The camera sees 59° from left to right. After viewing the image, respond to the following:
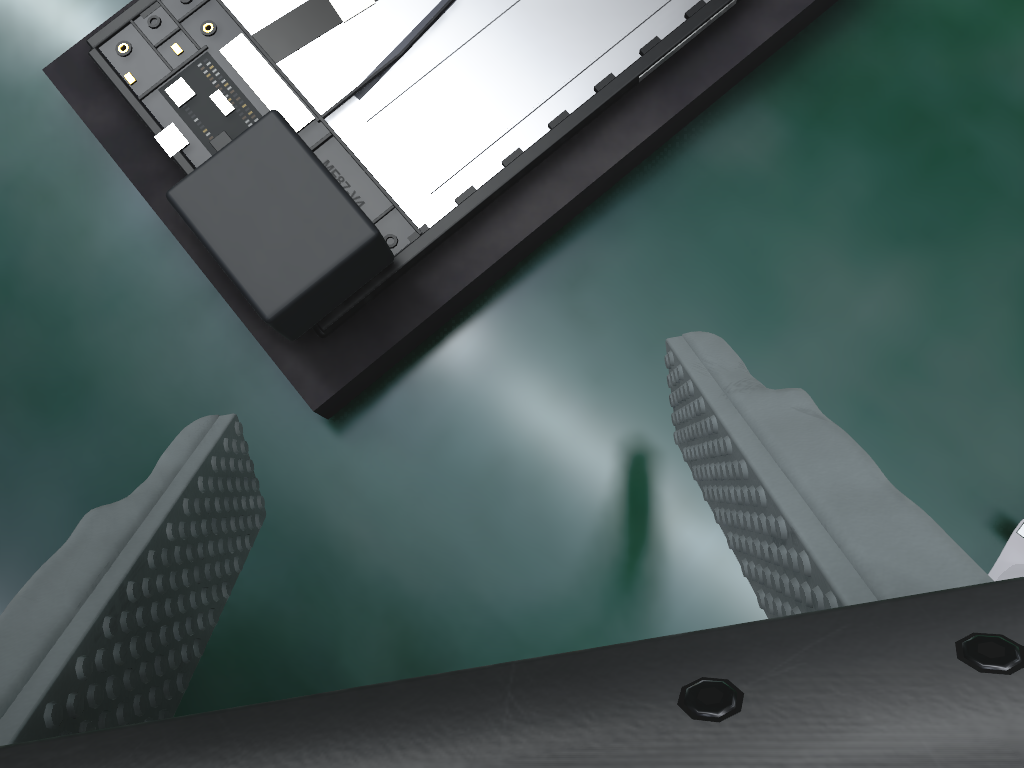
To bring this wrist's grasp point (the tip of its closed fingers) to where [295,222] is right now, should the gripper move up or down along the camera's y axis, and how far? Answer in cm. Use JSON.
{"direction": "up", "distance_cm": 5.3}

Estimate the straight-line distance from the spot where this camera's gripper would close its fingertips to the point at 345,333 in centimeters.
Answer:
10.0

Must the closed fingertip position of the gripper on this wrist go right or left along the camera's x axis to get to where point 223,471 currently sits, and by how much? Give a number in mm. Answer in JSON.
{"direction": "left", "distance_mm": 44}

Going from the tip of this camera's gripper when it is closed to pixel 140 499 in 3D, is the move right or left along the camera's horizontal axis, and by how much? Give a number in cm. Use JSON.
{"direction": "left", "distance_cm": 5.0}

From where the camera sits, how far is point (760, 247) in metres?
0.287

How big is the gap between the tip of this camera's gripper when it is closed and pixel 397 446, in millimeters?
102

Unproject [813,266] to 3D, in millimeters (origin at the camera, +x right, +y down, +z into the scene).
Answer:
(95, -37, 284)

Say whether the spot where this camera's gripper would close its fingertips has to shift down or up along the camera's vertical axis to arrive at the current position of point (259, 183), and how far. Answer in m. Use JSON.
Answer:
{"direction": "up", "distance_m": 0.065}

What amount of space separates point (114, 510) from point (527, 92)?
0.188m

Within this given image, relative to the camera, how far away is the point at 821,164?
0.290 m

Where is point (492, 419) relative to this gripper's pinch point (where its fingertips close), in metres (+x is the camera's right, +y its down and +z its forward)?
(0.004, 0.002, 0.097)

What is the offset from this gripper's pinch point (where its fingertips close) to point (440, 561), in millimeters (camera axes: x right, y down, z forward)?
(-11, 45, 90)

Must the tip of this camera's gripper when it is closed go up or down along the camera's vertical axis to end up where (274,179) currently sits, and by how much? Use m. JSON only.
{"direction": "up", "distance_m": 0.066}

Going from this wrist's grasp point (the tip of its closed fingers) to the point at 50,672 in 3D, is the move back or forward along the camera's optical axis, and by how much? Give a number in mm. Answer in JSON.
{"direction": "back", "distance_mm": 80}

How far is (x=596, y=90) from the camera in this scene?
276mm

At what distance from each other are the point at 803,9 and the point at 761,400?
193mm

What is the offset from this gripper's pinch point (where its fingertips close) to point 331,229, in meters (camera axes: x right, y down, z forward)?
(-0.039, -0.051, 0.060)

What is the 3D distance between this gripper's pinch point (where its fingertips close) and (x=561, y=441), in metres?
0.098

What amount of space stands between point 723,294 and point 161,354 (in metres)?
0.183

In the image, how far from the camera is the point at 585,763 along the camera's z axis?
6.2 centimetres
